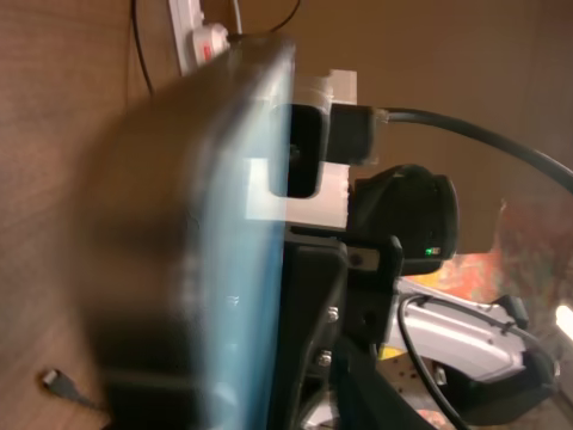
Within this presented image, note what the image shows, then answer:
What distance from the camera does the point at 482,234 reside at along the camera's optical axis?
3.307ft

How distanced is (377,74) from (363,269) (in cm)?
80.1

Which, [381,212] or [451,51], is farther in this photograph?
[451,51]

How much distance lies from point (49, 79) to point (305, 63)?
0.714 meters

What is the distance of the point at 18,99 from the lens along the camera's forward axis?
223mm

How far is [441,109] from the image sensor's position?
899 millimetres

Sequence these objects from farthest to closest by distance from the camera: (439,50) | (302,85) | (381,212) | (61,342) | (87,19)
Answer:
1. (439,50)
2. (87,19)
3. (61,342)
4. (381,212)
5. (302,85)

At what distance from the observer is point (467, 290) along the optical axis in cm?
274.6

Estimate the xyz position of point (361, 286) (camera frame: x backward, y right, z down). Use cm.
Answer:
(-17.8, 3.4, 3.3)

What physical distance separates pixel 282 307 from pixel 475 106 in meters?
0.926

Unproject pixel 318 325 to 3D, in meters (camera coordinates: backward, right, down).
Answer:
(-0.126, 0.010, 0.036)

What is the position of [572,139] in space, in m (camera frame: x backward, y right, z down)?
(-0.902, 0.666, -0.176)

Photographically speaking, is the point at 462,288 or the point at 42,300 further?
the point at 462,288

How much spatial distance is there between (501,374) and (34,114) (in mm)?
427

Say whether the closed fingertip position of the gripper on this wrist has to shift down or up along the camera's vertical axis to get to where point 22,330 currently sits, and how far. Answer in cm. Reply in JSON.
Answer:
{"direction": "down", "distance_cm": 3.6}

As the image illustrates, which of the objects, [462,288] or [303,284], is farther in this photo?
[462,288]

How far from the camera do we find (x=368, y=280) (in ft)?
0.580

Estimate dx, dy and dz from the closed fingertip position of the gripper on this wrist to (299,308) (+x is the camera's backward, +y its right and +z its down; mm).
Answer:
(-34, 6, -3)

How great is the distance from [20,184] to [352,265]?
0.654 ft

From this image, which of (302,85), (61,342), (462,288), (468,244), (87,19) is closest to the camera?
(302,85)

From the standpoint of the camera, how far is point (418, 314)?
0.323 metres

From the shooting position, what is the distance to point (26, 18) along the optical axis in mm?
227

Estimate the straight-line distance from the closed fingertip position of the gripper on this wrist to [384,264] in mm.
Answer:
90

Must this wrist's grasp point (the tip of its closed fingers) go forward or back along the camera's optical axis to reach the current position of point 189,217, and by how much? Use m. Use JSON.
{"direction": "back", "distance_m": 0.048}

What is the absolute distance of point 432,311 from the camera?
1.092ft

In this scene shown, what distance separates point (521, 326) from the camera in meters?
0.364

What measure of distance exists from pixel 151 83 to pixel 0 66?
0.205 meters
